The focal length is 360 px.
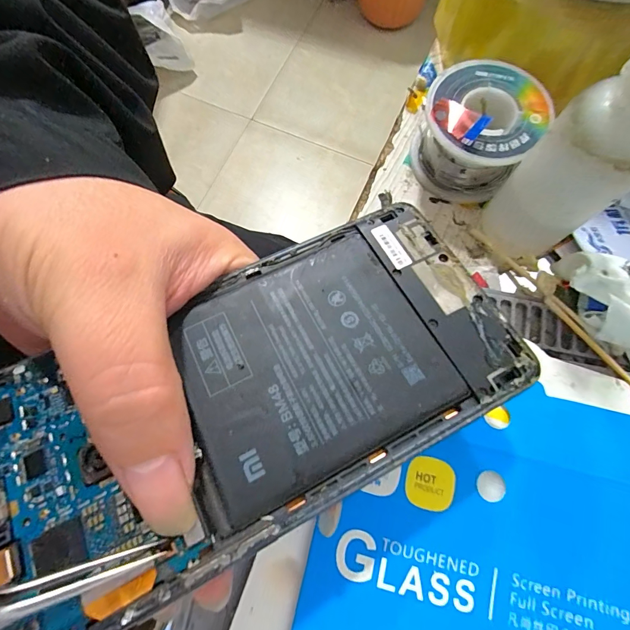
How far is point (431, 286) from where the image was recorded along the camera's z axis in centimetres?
11.8

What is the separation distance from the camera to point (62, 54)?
0.12 metres

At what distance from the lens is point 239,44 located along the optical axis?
1.14 meters

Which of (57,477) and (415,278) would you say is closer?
(57,477)

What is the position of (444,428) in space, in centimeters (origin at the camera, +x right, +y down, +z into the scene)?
(3.7, 3.2, 10.1)

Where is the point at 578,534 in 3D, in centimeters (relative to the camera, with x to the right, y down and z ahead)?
(9.2, 7.6, 12.5)

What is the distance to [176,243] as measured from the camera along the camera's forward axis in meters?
0.11

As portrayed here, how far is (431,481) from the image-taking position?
12.8 centimetres

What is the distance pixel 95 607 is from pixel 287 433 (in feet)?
0.19

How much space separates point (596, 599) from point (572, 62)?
22.5 centimetres

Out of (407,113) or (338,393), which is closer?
(338,393)

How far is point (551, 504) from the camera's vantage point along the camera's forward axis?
12.7cm

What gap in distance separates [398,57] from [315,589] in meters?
1.54

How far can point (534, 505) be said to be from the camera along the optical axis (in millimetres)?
127

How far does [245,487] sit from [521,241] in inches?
5.79

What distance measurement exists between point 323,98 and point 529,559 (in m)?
1.31

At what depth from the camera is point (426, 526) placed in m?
0.12

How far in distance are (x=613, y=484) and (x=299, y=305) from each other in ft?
0.42

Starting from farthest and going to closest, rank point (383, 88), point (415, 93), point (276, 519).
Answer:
1. point (383, 88)
2. point (415, 93)
3. point (276, 519)

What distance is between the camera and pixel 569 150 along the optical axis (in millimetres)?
116

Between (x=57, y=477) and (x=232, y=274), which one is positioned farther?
(x=232, y=274)

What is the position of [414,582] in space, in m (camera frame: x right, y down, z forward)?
(0.033, 0.089, 0.120)

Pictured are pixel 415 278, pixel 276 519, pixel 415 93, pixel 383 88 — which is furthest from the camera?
pixel 383 88
